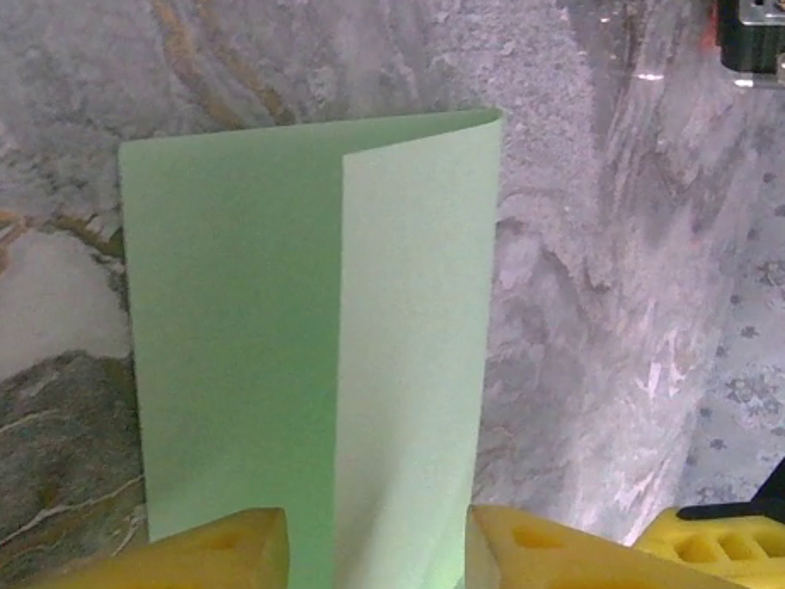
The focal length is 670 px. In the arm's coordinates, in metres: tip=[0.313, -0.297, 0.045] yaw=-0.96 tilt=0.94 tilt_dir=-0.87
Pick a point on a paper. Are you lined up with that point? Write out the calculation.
Paper: at (305, 341)
Spot straight below the gripper: (335, 523)
Offset right in the picture ≈ 0.000 m
Offset up in the picture ≈ 0.028 m
Picture right, in the arm's axes = (cos(yaw), sin(yaw)) = (cos(-0.96), sin(-0.96)) = (0.574, -0.819)
Picture up, in the arm's axes = (-sin(yaw), cos(yaw)) = (0.819, 0.574)
Move = offset right * picture right + offset up * picture up = 0.000 * (0.574, -0.819) + 0.028 * (0.819, 0.574) = (0.023, 0.016) m
New position = tip + move = (0.313, -0.297) + (0.023, 0.016) = (0.336, -0.281) m
Distance to move = sqrt(0.023^2 + 0.016^2) = 0.028 m
Lined up (within 0.02 m)? 0.028 >= 0.02, so no
